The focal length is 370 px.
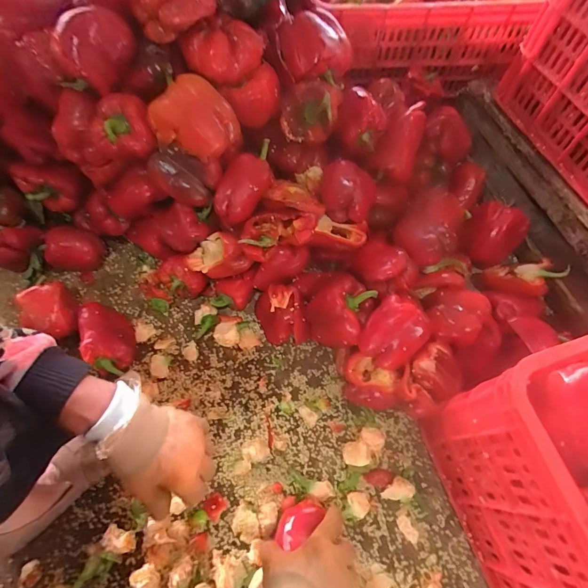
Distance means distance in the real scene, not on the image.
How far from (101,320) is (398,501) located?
55.3 centimetres

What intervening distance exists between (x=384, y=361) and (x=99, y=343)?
1.506ft

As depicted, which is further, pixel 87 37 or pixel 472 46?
pixel 472 46

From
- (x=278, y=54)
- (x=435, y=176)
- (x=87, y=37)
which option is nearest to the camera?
(x=87, y=37)

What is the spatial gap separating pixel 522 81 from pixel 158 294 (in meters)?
0.790

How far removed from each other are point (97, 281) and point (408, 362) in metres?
0.594

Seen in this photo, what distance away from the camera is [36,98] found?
60.1 cm

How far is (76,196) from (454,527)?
85.0 cm

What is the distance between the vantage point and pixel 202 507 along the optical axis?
1.816 ft

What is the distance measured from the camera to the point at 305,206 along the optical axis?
596 mm

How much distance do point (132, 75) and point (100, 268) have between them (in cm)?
35.1

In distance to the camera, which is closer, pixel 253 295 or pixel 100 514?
pixel 100 514

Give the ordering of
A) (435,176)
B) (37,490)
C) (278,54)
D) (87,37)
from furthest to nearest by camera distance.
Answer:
(435,176)
(278,54)
(87,37)
(37,490)

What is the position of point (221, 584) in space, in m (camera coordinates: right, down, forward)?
(-0.096, 0.385, 0.494)

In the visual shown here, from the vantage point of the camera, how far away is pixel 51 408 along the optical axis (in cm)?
35.3

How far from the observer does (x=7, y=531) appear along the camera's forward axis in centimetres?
47.9

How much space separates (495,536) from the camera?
1.605 ft

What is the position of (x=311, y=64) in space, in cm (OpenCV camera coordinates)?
(2.9, -39.2, 63.5)

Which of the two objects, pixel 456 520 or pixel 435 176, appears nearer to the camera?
pixel 456 520

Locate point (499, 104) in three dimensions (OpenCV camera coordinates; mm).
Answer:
(421, -388, 762)

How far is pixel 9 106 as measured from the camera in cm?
61.1

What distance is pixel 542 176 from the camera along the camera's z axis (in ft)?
2.264

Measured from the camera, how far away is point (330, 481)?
0.576m
